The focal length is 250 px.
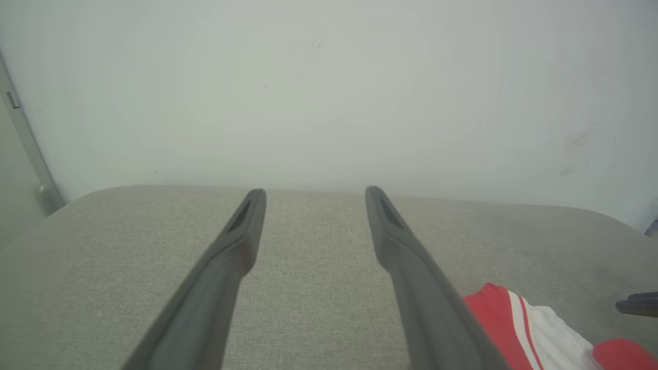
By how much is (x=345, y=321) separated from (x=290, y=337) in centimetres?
5.5

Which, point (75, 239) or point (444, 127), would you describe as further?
point (444, 127)

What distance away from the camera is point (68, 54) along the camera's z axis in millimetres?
490

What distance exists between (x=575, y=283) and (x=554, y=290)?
0.045 metres

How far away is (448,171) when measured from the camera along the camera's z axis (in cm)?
67.3

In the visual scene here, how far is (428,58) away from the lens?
1.793 ft

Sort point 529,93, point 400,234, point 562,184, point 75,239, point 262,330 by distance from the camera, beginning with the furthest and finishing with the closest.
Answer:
point 562,184, point 529,93, point 75,239, point 262,330, point 400,234

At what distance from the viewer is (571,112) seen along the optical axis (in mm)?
626

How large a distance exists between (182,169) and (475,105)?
0.731 metres

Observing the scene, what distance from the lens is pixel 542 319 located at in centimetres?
24.0

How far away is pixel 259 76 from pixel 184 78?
15.8 centimetres

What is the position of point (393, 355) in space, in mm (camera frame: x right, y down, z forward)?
(59, 160, 220)

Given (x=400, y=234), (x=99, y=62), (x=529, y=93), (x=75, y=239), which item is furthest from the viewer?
(x=529, y=93)

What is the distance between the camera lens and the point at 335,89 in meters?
0.560

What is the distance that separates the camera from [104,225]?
340mm

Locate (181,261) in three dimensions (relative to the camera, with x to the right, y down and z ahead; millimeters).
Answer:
(-170, 99, 291)

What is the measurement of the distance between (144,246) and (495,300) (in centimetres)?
40.4

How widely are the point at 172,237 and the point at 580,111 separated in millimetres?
947

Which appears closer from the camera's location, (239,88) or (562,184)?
(239,88)

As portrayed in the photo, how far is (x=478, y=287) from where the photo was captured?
0.968 ft

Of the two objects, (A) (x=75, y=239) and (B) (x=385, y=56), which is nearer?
(A) (x=75, y=239)

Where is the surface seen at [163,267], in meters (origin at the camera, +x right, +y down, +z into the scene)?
(-0.186, 0.104, 0.282)

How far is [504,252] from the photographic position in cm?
35.8
